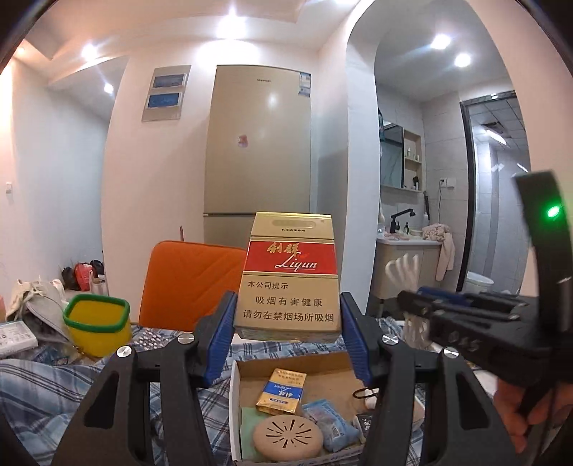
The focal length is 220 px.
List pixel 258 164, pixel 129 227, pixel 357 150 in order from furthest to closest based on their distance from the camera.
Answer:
pixel 129 227 → pixel 357 150 → pixel 258 164

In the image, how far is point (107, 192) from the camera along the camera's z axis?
1.23 metres

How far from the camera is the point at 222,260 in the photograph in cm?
51.8

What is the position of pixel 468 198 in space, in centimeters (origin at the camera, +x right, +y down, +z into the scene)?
(160.7, -35.7, 140.2)

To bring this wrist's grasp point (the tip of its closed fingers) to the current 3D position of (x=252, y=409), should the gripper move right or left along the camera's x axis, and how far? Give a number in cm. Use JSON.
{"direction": "left", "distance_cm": 4.6}

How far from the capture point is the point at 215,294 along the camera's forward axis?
50.7 centimetres

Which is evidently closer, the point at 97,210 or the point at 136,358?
the point at 136,358

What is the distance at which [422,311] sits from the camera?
13.8 centimetres

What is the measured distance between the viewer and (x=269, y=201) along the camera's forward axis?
104.6cm

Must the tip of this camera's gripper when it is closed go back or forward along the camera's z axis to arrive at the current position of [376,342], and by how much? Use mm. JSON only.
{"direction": "back", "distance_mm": 57}

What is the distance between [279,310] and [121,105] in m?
1.98

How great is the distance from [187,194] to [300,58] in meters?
1.48

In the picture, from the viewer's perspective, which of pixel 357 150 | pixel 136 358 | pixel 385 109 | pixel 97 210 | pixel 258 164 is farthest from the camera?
pixel 97 210

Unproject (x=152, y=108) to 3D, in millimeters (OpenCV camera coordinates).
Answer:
(-1002, -979, 1212)

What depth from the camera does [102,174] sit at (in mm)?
1193

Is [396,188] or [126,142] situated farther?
[396,188]

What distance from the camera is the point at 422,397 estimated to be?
23.1 centimetres

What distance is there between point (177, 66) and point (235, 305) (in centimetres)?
195.1

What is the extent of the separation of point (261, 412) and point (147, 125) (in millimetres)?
1772

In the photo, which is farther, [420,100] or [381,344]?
[420,100]

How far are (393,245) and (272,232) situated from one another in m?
1.40

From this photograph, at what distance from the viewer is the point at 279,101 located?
97.4 centimetres

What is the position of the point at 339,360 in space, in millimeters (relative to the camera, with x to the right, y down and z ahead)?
(95, 211, 335)

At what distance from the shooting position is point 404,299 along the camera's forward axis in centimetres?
16.4

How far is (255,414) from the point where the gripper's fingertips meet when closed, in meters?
0.23

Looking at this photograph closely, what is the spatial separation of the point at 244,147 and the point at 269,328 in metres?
1.02

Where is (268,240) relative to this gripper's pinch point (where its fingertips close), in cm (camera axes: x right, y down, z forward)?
(-1.1, -3.4, 0.9)
